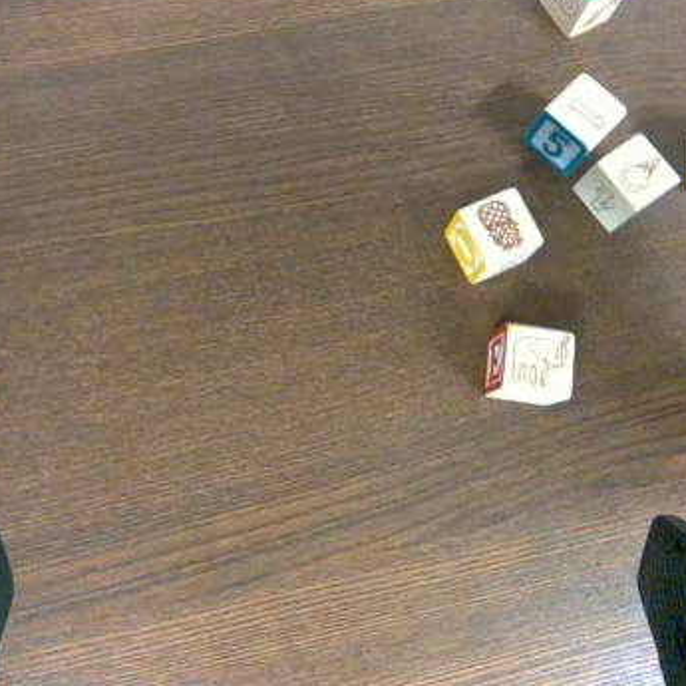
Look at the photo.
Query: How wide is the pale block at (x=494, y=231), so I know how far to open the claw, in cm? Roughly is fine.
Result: I'd say 4 cm.
